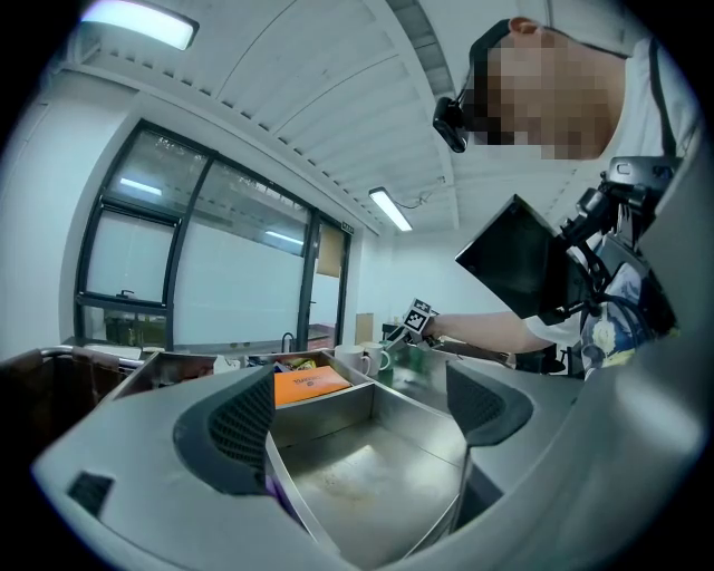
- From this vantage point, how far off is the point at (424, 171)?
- 1.902 m
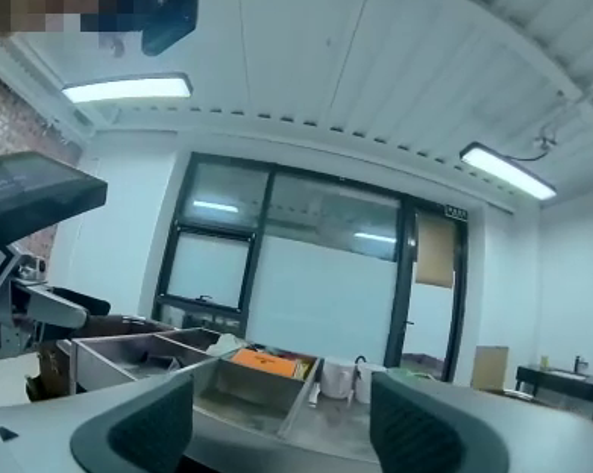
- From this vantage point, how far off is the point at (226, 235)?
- 2.393 m
